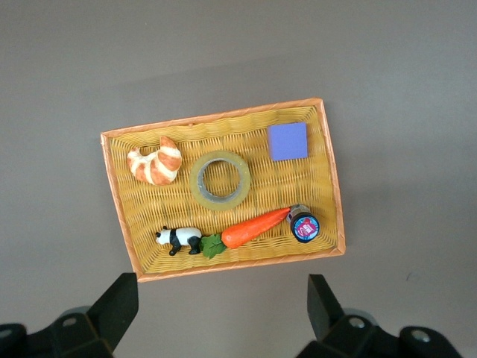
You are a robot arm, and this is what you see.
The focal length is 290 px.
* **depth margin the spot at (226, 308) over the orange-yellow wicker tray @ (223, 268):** 3.2 inches.
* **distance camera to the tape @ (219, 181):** 22.5 inches.
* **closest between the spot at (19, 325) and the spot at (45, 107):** The spot at (19, 325).
